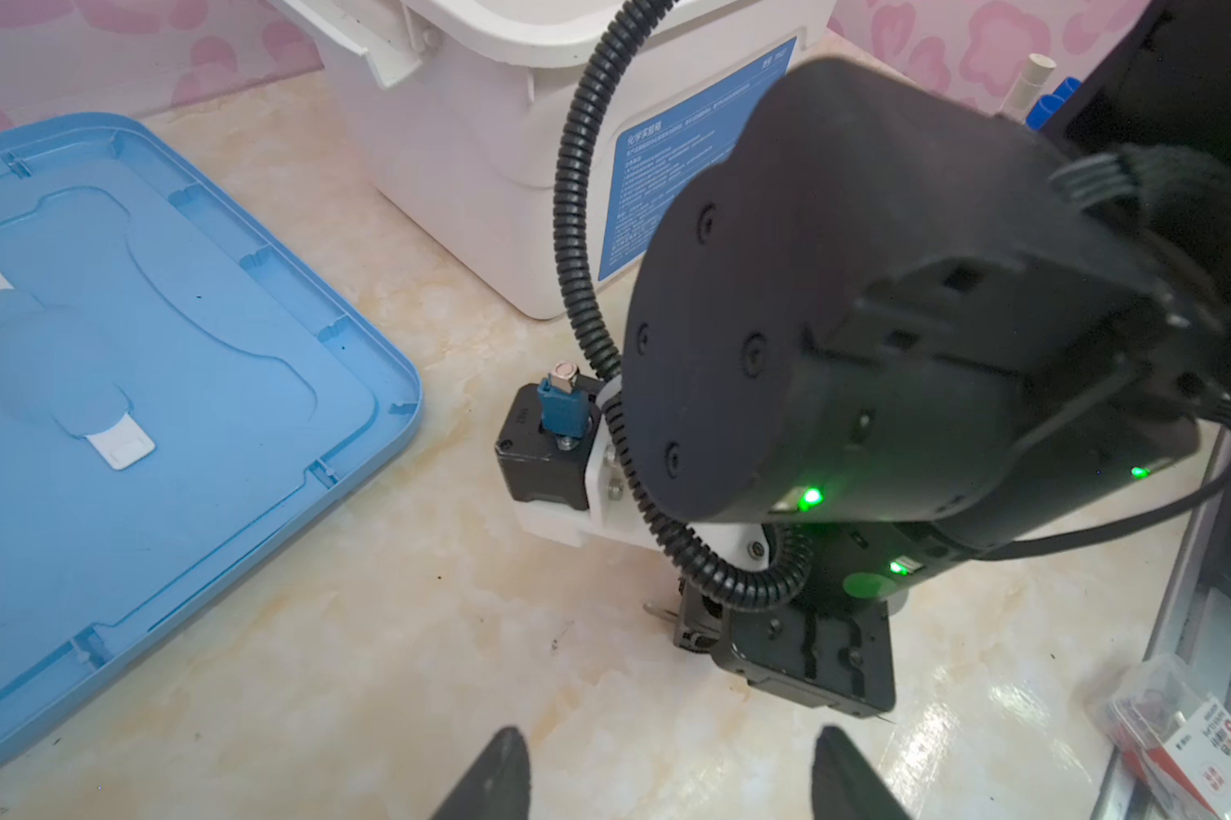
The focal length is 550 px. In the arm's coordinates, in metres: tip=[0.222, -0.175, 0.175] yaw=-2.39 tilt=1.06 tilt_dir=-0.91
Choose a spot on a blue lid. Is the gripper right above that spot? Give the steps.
Blue lid: at (149, 392)
Where the gripper would land: (598, 803)
Gap right in the image ≈ -0.244 m
Gap up in the image ≈ 0.172 m
Image right, in the arm's axes = (cos(yaw), sin(yaw)) = (cos(-2.39), sin(-2.39)) = (-0.731, -0.683)
Image up, in the arm's axes = (-sin(yaw), cos(yaw)) = (0.683, -0.731)
Move = gap right · image right + gap up · image up = -0.244 · (-0.731, -0.683) + 0.172 · (0.683, -0.731) = (0.296, 0.041) m
Target = tip + move = (0.222, -0.175) + (0.296, 0.041) = (0.518, -0.134) m
Length of the move = √(0.296² + 0.041²) = 0.299 m
Lined up (within 0.02 m)? 0.299 ≥ 0.02, so no
